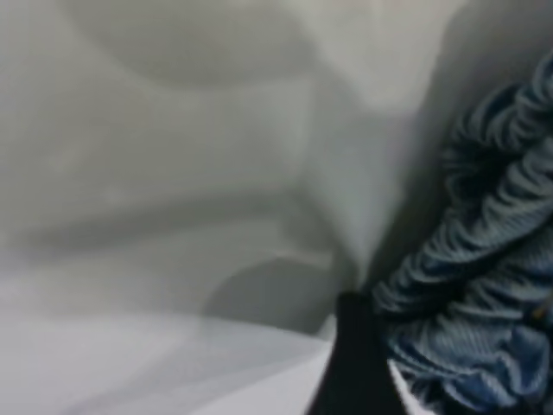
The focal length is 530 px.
### When you look at this picture and think about how far things are from the camera, which would you say is nearer, the spot at pixel <352, 372> or the spot at pixel <340, 289>?
1: the spot at pixel <340, 289> 2: the spot at pixel <352, 372>
2: the spot at pixel <352, 372>

### Taking depth into account, what's the distance between the spot at pixel <352, 372> and the spot at pixel <383, 384>?
0.2 in

### the depth at the spot at pixel <373, 277>?
1: 0.5 in 2: 1.1 in 3: 5.3 in 4: 2.4 in
3: 5.3 in

### What's the as-the-crow-flies distance from the spot at pixel <340, 289> to the spot at pixel <359, 259>?
0.3 in

### Give me the depth of the spot at pixel <383, 384>.
1: 5.5 in 2: 2.2 in 3: 3.5 in 4: 1.4 in
3: 3.5 in

### From the camera, how far is the spot at pixel <359, 259>?
1: 3.2 in 2: 5.0 in 3: 7.8 in 4: 2.1 in
2: 5.0 in

